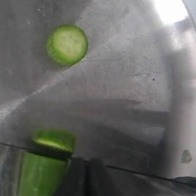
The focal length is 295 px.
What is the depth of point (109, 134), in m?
0.190
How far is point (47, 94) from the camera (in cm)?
17.8
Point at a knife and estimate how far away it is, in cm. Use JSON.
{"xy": [144, 176], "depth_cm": 19.3}
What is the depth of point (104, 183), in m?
0.094
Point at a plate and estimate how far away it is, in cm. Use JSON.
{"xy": [192, 108], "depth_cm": 21.6}
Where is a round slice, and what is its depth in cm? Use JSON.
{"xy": [67, 44], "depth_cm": 17.8}
